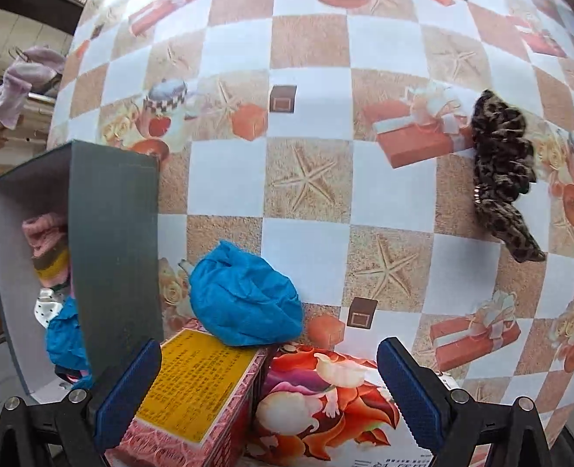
From the camera's viewpoint, the closer of point x=204, y=146 and point x=251, y=369 is point x=251, y=369.
Seen from the camera, point x=136, y=305 lies further off than point x=245, y=446 by about 0.041 meters.
The depth of point x=174, y=260 exceeds that of point x=210, y=261 by 0.040 meters.
